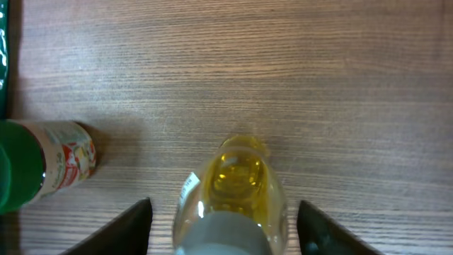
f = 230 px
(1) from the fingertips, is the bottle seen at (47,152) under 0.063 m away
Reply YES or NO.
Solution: NO
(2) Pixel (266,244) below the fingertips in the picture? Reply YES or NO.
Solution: YES
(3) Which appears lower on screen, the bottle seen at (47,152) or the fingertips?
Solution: the fingertips
